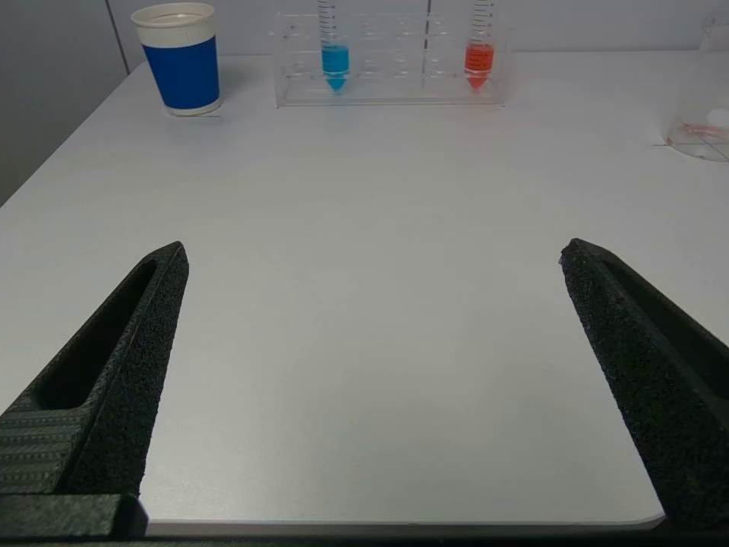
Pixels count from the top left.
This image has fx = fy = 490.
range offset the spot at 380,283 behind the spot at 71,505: 25.4 cm
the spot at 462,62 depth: 51.9 cm
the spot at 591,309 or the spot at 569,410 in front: the spot at 591,309
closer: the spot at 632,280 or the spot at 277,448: the spot at 632,280
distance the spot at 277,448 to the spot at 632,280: 17.8 cm
